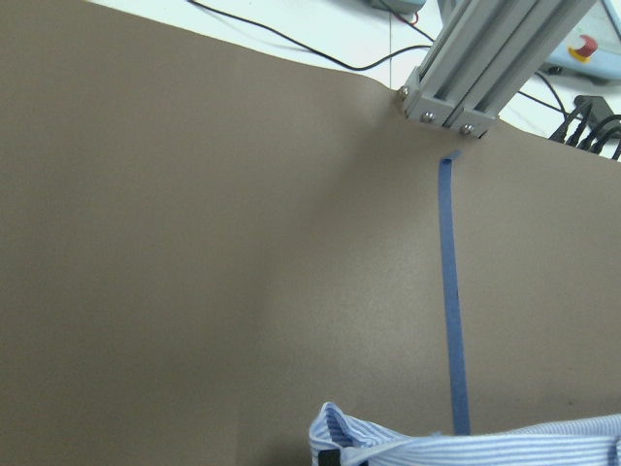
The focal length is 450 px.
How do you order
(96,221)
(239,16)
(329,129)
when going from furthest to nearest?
(239,16) > (329,129) > (96,221)

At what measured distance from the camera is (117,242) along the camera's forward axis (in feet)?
0.74

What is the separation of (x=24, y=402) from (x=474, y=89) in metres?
0.30

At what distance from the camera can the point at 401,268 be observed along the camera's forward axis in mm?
264

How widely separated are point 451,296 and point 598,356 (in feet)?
0.33

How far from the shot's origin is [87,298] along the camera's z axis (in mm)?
209

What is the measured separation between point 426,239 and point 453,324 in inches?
2.14

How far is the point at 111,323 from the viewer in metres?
0.21

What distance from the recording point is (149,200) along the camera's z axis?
0.792ft

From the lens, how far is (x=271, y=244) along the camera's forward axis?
0.25 metres

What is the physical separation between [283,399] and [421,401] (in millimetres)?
71

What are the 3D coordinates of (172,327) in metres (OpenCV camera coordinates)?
(-0.065, 0.043, 0.213)

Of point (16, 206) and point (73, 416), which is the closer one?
point (73, 416)

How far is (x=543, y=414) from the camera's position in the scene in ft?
0.80

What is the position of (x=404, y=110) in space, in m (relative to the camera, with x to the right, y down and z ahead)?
(0.067, -0.091, 0.327)

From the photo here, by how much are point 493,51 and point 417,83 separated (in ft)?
0.17

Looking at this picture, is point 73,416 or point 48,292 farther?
point 48,292

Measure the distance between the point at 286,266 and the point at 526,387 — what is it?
0.487 ft

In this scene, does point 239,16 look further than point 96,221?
Yes

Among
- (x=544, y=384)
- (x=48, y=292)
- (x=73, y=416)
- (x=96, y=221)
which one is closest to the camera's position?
(x=73, y=416)

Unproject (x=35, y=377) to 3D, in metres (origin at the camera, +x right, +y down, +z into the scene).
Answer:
(-0.115, 0.059, 0.188)

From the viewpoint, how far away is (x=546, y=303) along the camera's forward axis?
281 millimetres

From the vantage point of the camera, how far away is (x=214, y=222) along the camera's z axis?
9.67 inches
